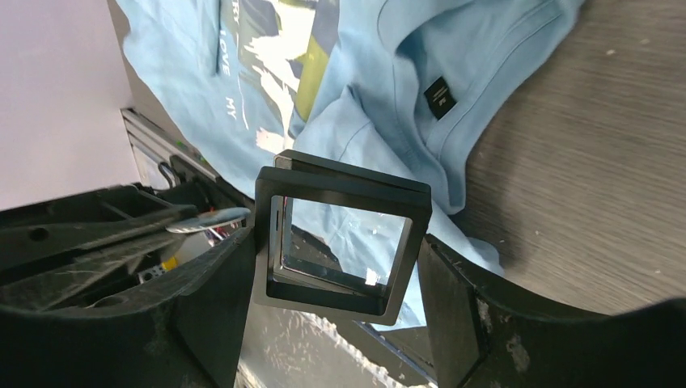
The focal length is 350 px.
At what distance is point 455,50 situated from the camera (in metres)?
0.191

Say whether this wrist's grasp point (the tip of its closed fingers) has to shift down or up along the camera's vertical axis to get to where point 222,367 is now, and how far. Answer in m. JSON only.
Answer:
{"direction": "down", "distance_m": 0.031}

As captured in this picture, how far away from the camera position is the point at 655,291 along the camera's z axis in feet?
0.586

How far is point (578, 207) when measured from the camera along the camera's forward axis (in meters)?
0.188

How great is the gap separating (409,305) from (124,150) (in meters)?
0.676

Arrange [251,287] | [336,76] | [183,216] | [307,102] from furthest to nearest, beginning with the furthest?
[307,102]
[336,76]
[183,216]
[251,287]

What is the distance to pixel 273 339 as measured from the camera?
572 millimetres

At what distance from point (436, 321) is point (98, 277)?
18.7 centimetres

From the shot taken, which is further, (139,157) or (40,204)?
(139,157)

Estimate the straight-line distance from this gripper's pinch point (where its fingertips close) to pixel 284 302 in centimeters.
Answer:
4.5

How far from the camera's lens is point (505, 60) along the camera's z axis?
0.177 m

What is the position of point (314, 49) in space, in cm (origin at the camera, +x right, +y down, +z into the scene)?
(-2.2, -10.4, 24.9)

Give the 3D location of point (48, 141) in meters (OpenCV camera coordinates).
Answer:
(-0.518, -0.093, 0.605)

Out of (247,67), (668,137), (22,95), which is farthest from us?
(22,95)

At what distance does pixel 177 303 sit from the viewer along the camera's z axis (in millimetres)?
70

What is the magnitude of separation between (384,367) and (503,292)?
1.113 feet

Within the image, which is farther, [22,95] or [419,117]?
[22,95]

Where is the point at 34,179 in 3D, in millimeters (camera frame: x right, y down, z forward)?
(-550, -29, 612)

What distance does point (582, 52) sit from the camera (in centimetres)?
16.1

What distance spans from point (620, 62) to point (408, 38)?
0.326 feet

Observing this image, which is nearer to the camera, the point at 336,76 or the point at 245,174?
the point at 336,76

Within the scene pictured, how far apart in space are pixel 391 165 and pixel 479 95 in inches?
2.43

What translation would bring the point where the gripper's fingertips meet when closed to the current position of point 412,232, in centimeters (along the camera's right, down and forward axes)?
(3.0, -0.2, -1.0)

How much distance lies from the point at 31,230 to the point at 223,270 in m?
0.161

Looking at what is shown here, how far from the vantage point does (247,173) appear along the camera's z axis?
15.71 inches

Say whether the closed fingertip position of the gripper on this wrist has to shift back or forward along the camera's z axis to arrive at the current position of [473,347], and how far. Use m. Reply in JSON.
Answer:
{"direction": "back", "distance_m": 0.072}

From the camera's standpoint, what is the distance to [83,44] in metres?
0.583
